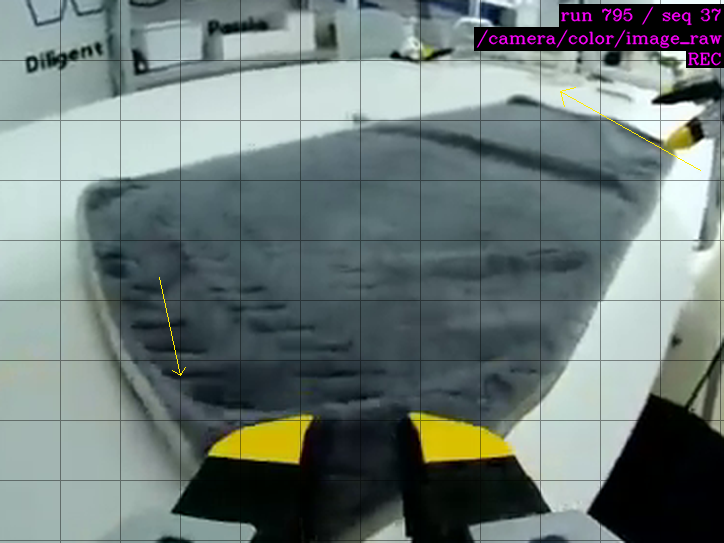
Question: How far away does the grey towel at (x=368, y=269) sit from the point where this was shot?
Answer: 22.0 cm.

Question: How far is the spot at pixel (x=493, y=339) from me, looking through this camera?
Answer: 17.3 cm.

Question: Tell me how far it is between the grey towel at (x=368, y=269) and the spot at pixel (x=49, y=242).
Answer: 24.2 cm.

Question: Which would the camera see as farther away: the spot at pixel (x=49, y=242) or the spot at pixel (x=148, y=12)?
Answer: The spot at pixel (x=148, y=12).

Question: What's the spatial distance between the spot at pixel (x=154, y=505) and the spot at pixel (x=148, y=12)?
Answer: 290.1 cm.

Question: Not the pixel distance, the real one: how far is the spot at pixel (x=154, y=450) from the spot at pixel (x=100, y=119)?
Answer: 73.9 cm.

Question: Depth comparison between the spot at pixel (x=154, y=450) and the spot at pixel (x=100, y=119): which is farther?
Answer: The spot at pixel (x=100, y=119).

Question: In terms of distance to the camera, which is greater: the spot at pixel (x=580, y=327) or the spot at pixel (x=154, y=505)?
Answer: The spot at pixel (x=580, y=327).

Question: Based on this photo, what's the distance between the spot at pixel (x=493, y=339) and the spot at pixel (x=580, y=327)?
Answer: 5.2 cm.

